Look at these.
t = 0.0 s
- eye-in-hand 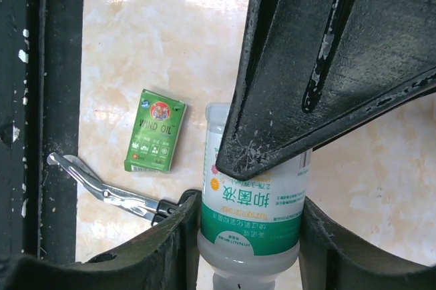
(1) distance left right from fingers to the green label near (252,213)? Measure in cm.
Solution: 0.2 right
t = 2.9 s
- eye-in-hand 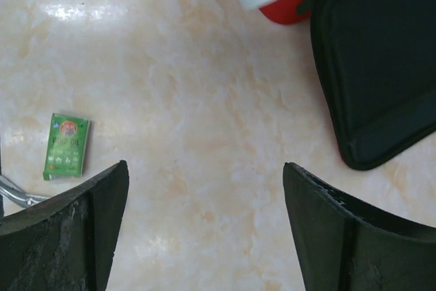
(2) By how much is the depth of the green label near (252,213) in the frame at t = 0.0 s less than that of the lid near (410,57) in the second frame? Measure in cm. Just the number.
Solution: 21.6
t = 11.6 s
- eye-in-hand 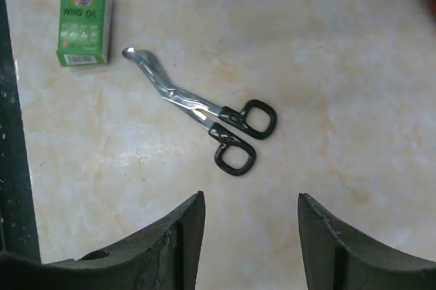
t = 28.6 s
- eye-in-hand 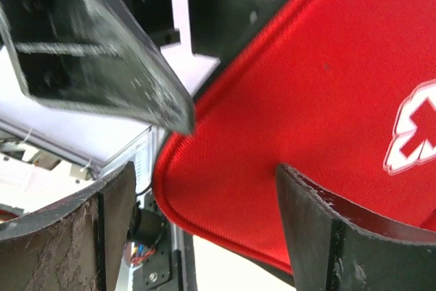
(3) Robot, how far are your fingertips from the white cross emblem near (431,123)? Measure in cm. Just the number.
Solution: 12.4
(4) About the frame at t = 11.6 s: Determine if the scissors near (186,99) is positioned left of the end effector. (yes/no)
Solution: Yes
